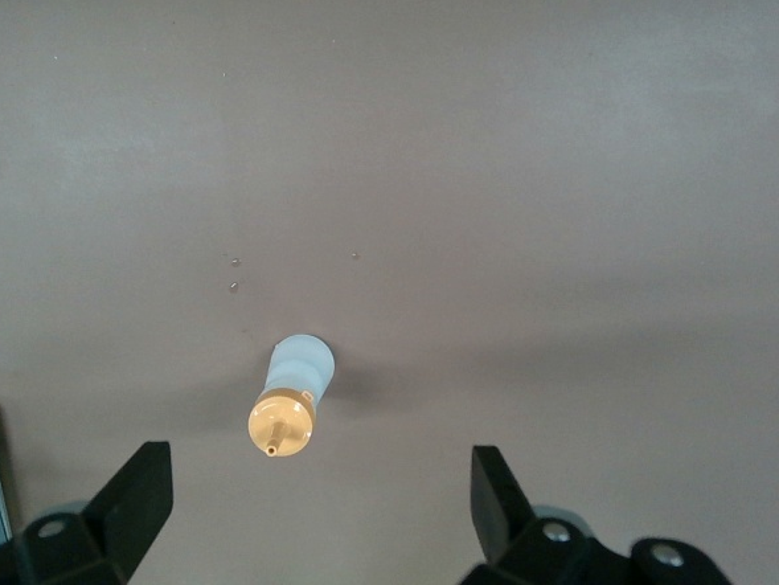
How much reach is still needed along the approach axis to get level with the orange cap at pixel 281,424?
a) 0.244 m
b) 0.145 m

a) 0.244 m

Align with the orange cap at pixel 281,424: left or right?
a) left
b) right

a) left

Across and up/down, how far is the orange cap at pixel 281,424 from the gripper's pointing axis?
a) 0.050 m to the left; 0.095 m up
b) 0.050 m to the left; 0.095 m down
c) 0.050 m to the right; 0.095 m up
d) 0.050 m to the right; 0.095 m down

b) 0.050 m to the left; 0.095 m down

